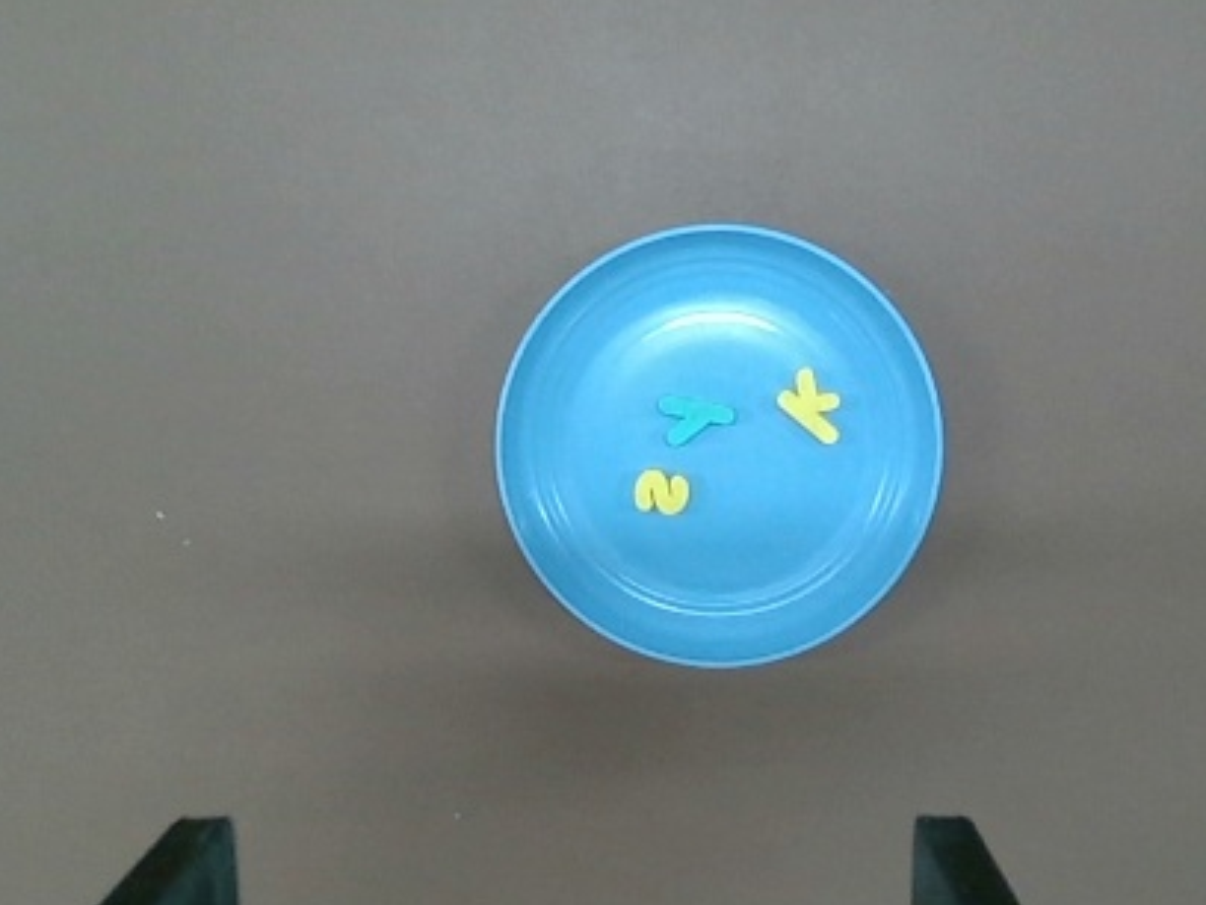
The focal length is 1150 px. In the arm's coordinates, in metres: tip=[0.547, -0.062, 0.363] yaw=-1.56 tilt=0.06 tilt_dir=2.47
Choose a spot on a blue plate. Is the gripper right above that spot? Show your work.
Blue plate: at (731, 578)
Spot straight below the gripper: (656, 441)
Gap right in the picture ≈ 0.033 m
Gap up in the picture ≈ -0.063 m
Picture right, in the arm's axes = (cos(yaw), sin(yaw)) = (cos(-1.56), sin(-1.56)) = (0.011, -1.000)
Picture up, in the arm's axes = (-sin(yaw), cos(yaw)) = (1.000, 0.011)
Move = gap right * picture right + gap up * picture up = 0.033 * (0.011, -1.000) + (-0.063) * (1.000, 0.011) = (-0.063, -0.034) m
Target = tip + move = (0.547, -0.062) + (-0.063, -0.034) = (0.484, -0.096) m
Distance to move = sqrt((-0.063)^2 + (-0.034)^2) = 0.072 m
Lined up (within 0.02 m)? 0.072 >= 0.02, so no
